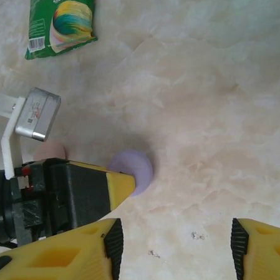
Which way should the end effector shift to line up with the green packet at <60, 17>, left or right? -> left
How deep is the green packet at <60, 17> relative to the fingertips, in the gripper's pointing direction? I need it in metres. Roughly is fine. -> 0.31 metres
